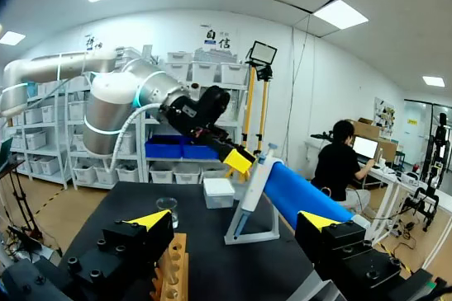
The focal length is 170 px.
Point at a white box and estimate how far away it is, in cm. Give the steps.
Position in the image: (219, 192)
Endpoints: (203, 193), (235, 193)
Size in the image = 235 - 203 = 32 px
Physical size ≈ 11.3 cm
Distance from the camera = focal length × physical size / size in the image = 170 × 11.3 / 32 = 60.0 cm
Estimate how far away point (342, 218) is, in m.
0.159
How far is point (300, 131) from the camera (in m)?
2.731
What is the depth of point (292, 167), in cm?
287.0
